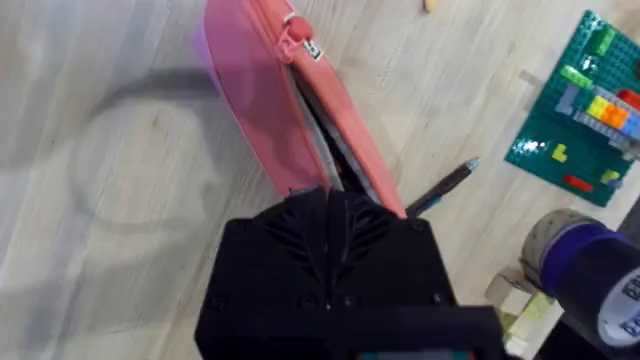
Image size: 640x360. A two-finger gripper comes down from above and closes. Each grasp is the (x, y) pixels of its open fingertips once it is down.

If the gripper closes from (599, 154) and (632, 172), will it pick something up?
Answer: No

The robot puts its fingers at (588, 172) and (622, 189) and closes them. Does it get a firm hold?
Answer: Yes

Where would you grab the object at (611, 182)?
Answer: [[599, 194], [616, 160]]

